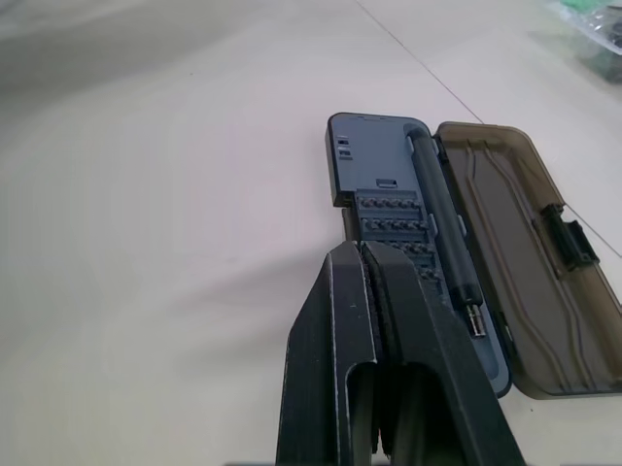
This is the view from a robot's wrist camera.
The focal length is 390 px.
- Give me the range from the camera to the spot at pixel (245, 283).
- 22.3 cm
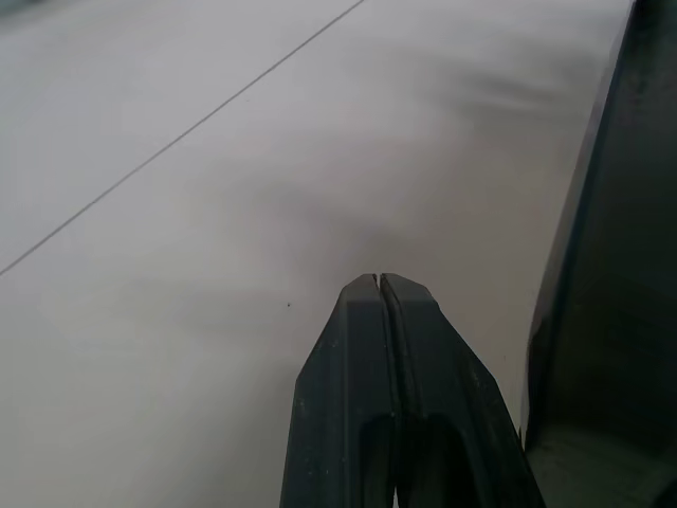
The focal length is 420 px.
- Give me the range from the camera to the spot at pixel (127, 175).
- 19.8 cm
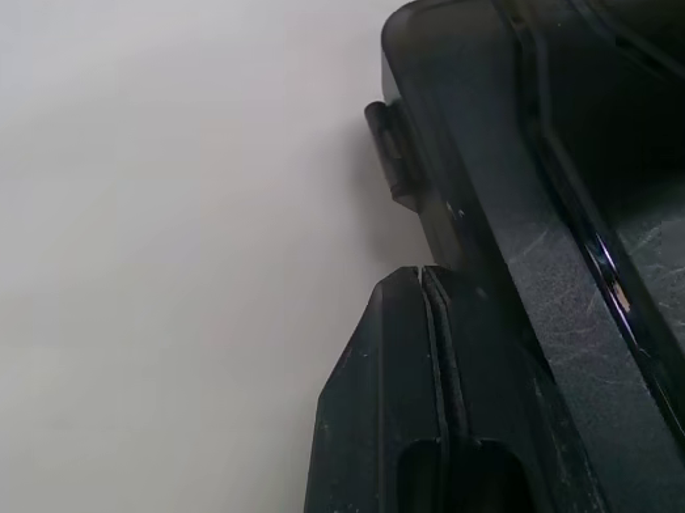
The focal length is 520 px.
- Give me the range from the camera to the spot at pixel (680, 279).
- 7.9 cm
